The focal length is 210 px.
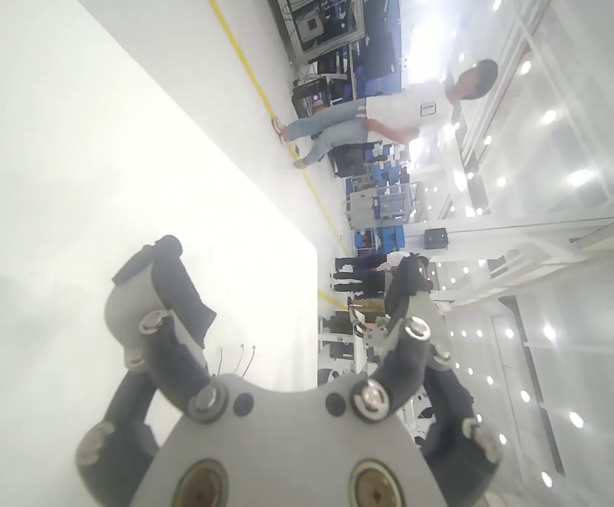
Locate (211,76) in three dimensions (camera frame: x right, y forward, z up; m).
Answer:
(-0.540, 1.383, 1.132)

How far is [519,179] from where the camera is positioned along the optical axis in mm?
4366

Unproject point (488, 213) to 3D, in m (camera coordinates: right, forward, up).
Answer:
(4.683, 5.204, 0.914)

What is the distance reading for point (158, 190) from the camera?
282 millimetres

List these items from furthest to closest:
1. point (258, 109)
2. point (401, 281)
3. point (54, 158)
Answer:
point (258, 109)
point (54, 158)
point (401, 281)

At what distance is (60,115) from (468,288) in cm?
730.9

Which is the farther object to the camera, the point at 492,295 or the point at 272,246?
the point at 492,295

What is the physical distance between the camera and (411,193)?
525.2 cm

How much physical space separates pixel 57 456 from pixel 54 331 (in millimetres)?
101

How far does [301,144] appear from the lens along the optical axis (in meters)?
2.848

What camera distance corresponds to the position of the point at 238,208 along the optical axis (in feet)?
1.435

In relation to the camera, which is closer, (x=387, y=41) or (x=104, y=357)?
(x=104, y=357)

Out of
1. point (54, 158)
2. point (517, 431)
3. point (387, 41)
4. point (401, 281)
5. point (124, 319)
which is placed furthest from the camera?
point (517, 431)

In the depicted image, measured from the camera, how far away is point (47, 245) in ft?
0.600

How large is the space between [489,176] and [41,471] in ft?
23.268

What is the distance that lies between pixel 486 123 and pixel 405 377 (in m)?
6.878

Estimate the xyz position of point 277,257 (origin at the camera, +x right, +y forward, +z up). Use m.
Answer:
(-0.048, 0.585, -0.016)

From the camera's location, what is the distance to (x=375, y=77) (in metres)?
2.591

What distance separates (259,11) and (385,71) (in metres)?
1.511

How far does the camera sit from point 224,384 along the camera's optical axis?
6.1 cm

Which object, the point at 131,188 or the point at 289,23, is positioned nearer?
the point at 131,188

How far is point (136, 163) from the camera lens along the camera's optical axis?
0.849ft

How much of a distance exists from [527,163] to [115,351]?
20.934 ft
